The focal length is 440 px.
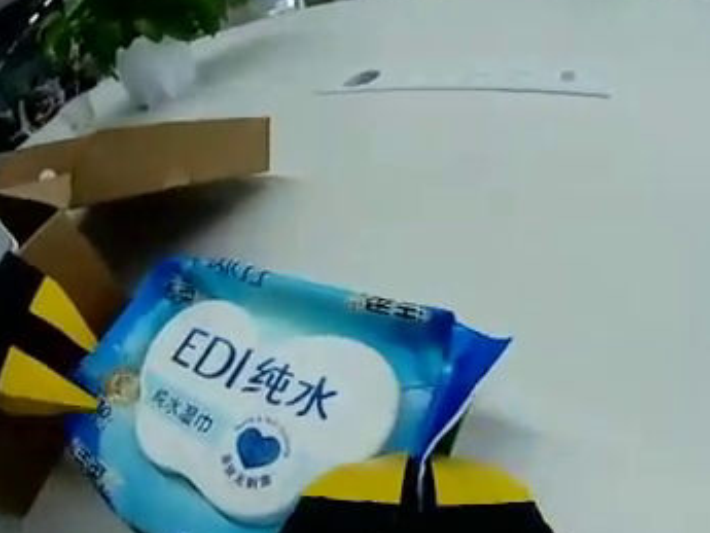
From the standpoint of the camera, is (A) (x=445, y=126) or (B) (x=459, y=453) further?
(A) (x=445, y=126)

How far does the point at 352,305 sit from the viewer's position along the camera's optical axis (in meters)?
0.155

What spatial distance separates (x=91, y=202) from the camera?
0.642 ft

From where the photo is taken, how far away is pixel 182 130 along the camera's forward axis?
234 millimetres

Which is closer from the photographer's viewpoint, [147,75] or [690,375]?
[690,375]

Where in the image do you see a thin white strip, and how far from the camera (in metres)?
(466, 87), 0.356 metres

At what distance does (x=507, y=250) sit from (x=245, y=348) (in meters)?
0.129

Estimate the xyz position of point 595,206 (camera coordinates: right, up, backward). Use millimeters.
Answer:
(127, 31, -204)

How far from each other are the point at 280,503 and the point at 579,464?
9.7cm

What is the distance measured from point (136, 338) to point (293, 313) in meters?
0.077

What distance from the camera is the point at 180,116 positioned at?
560 mm

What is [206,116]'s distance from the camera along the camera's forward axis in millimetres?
512

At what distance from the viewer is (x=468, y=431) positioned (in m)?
0.145

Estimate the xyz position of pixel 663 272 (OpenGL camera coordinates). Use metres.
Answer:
(0.138, -0.004, -0.161)

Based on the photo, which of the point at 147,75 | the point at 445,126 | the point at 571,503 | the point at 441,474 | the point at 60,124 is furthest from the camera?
the point at 60,124

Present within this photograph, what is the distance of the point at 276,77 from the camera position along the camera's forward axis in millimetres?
546

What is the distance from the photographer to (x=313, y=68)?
527 millimetres

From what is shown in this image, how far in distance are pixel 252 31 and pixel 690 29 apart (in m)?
0.982
